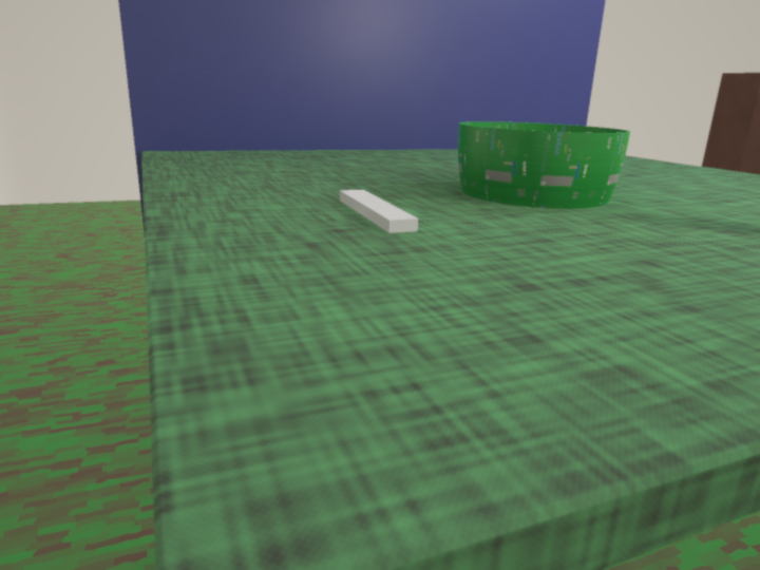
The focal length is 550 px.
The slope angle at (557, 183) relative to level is 81°.
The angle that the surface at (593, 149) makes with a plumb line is 2°.
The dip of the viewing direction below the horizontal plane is 19°.
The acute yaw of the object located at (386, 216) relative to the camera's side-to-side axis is 70°.
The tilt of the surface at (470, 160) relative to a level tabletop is 84°.
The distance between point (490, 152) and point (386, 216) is 0.175 meters.
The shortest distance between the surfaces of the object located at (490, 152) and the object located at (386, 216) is 0.119 meters.
